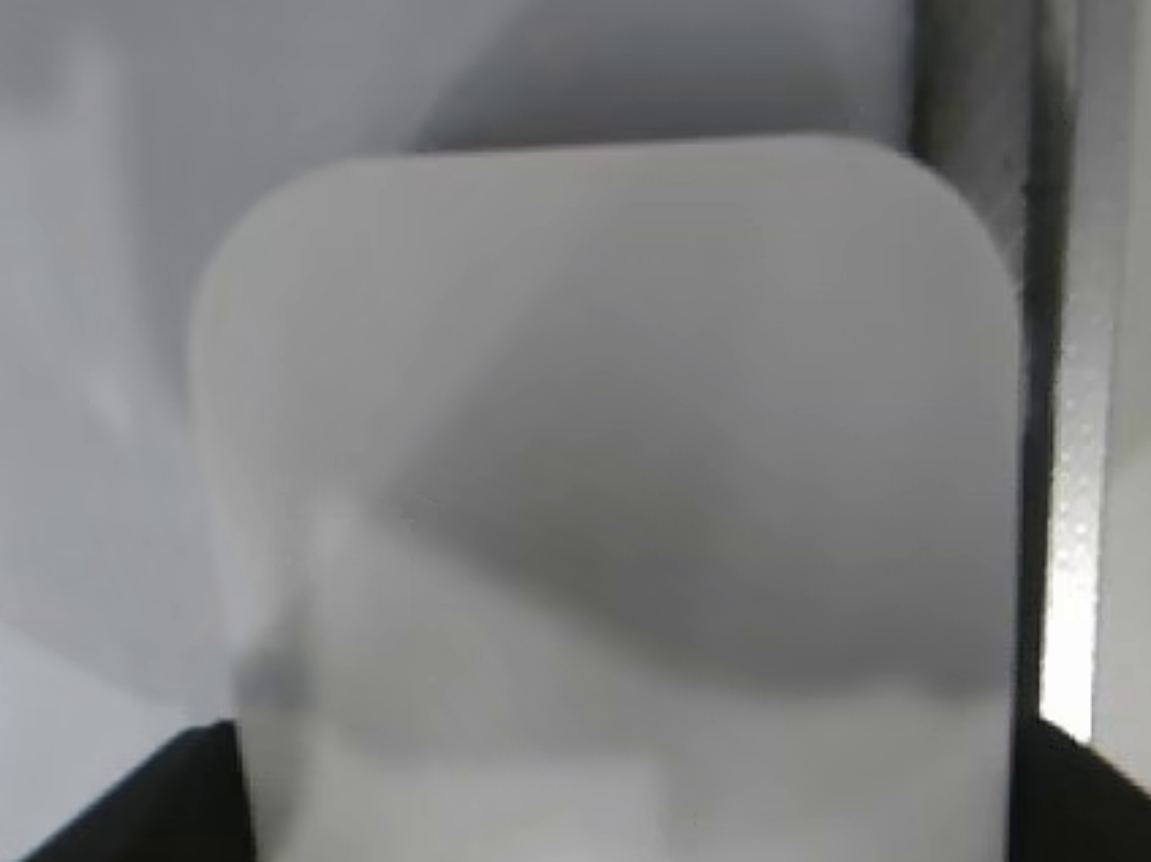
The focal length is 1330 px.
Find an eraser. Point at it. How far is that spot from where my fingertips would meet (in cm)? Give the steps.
Where the fingertips would meet: at (605, 806), depth ≈ 12.1 cm
Eraser: at (613, 662), depth ≈ 10.7 cm
Forward = object depth − fingertip depth = 10.7 − 12.1 = -1.4 cm
Right of the fingertips ≈ 0.1 cm
Down from the fingertips ≈ -1.5 cm
Straight-line distance = √(forward² + right² + down²) = √((-1.4)² + 0.1² + (-1.5)²) = 2.1 cm
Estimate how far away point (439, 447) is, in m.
0.104
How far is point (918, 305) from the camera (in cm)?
9.9
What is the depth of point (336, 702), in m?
0.109
